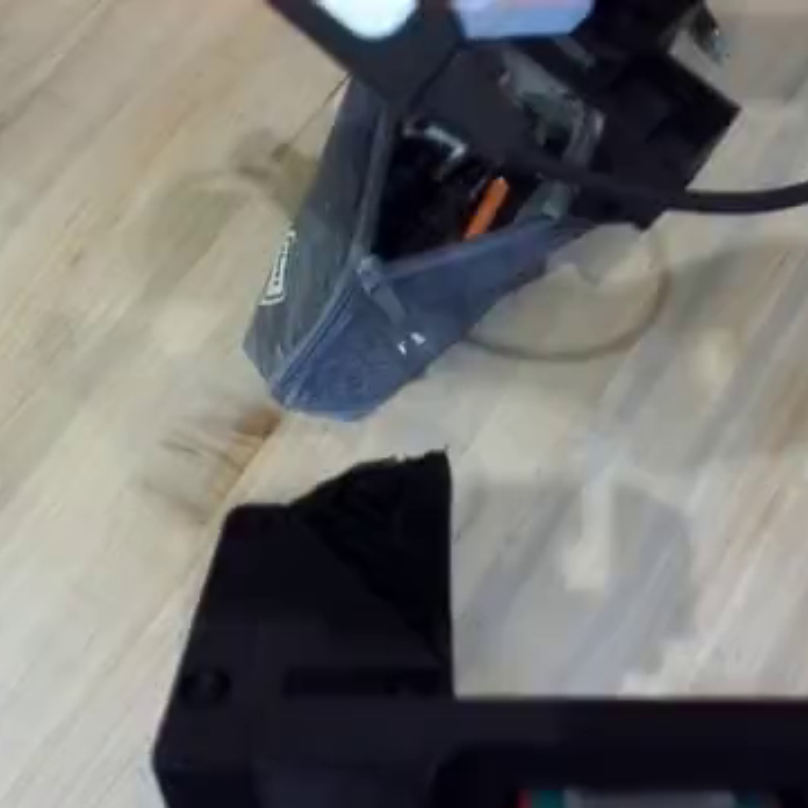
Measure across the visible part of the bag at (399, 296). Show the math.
True size ≈ 13.9 cm
Edge pixels: (339, 418), (456, 181)
Size in pixels = sqrt((456 - 339)^2 + (418 - 181)^2) = 264 px
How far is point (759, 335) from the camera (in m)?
0.471
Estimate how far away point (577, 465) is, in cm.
45.1
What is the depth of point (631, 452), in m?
0.454
